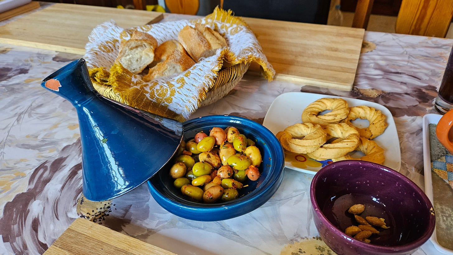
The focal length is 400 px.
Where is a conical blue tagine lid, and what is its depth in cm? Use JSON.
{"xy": [113, 136], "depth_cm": 41.7}
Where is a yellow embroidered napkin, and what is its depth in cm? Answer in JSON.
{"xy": [182, 84], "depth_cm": 54.1}
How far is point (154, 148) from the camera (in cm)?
42.9
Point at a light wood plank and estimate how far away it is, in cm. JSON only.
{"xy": [310, 52], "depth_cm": 72.6}
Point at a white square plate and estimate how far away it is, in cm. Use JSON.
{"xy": [292, 116], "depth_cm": 56.2}
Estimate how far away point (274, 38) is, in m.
0.779
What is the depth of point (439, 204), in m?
0.428
